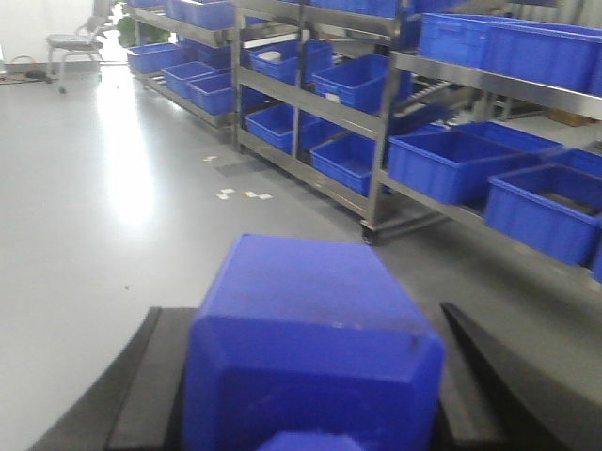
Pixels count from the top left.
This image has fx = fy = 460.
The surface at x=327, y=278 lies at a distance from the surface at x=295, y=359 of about 0.03 m.
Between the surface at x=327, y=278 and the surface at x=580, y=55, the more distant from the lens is the surface at x=580, y=55.
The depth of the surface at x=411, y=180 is 1.82 m.
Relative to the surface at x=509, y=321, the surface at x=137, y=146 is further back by 1.43 m.
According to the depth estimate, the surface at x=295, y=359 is 0.08 m from the camera.
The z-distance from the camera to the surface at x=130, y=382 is 0.08 m.
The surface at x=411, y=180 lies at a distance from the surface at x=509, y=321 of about 0.63 m.
